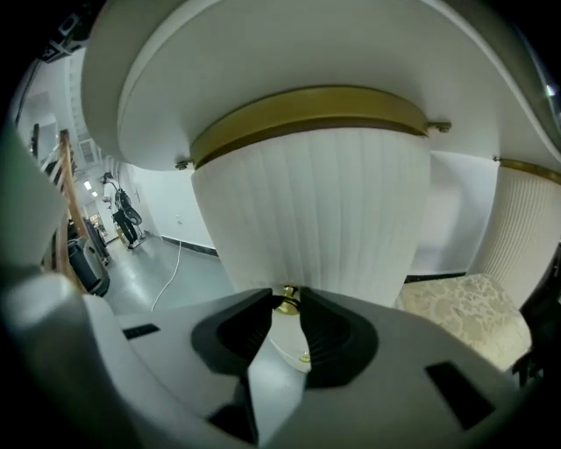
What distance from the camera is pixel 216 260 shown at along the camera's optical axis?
3.793 ft

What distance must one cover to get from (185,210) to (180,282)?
0.706 m

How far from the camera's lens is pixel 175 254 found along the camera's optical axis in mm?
1310

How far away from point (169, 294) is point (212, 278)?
40.7cm

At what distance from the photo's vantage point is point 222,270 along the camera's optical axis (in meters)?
1.017

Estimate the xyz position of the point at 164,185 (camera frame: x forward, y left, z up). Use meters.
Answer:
(1.184, 1.388, 0.440)

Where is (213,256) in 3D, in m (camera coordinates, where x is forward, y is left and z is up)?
(1.207, 0.710, -0.330)

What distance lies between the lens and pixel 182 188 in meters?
1.049

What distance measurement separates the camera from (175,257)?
4.133 feet

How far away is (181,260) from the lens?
47.41 inches

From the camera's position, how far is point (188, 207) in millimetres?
1112

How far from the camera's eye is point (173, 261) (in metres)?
1.185

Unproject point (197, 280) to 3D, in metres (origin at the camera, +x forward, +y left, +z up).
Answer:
(0.932, 0.721, -0.471)

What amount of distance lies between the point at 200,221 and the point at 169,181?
61.0 cm

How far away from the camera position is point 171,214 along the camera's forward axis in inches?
52.96
